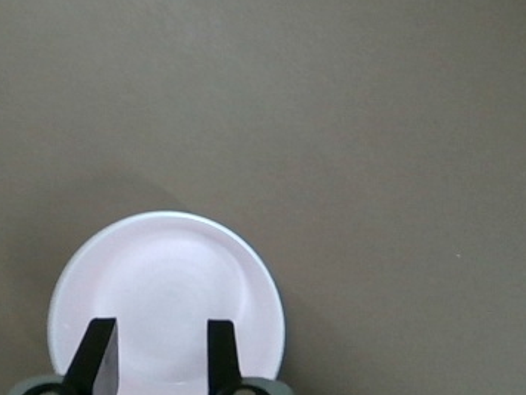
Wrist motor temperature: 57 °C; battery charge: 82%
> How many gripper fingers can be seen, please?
Two gripper fingers
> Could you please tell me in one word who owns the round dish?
Unknown
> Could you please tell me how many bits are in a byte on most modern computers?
Eight bits
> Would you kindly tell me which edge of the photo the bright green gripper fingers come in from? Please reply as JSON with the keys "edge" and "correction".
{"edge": "bottom", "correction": "The gripper fingers are black, not bright green."}
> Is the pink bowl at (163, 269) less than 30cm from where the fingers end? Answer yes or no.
yes
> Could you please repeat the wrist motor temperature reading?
57 °C
